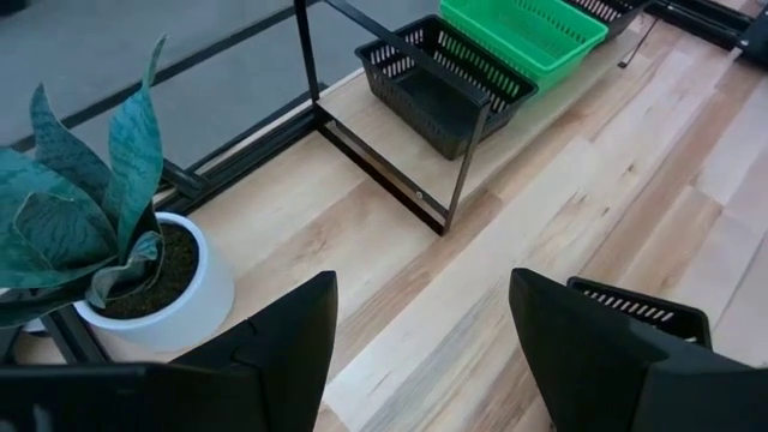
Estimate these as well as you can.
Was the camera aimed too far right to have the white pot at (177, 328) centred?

Yes.

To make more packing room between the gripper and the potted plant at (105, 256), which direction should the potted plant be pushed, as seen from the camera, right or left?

Left.

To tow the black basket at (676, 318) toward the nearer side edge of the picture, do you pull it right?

Yes.

